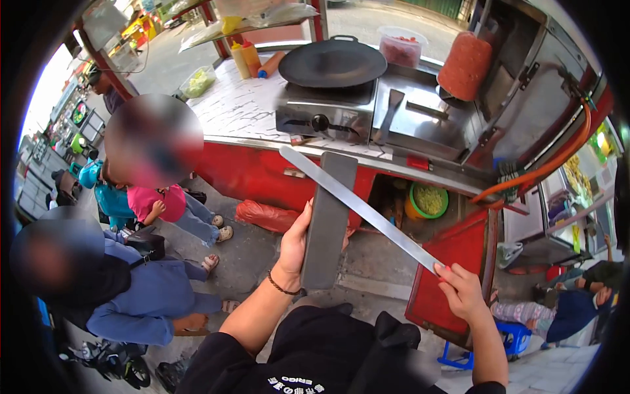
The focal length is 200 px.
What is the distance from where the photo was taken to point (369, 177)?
61.3 centimetres

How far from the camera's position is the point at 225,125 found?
64.8 cm

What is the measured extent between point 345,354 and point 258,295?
0.182m

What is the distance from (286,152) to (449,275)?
33.9 cm

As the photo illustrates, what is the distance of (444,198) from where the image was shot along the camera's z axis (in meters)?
0.977

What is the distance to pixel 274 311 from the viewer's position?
310 mm

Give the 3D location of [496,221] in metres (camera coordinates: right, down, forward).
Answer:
(0.555, 0.054, 0.466)

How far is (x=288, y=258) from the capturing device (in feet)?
0.941

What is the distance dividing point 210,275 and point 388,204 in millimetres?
1506

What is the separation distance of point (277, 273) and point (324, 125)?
38.3cm

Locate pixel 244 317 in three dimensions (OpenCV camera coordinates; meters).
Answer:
(-0.140, 0.203, 0.303)

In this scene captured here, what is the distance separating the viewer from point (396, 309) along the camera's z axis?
4.525 ft

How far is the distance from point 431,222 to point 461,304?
0.945 meters

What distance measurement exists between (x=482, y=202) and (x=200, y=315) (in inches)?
50.24

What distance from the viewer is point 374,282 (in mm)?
1256

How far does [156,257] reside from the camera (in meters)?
0.646

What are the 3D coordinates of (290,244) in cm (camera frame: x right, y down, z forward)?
(-4.6, 5.8, 28.8)

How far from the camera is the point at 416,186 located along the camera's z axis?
1.035 metres
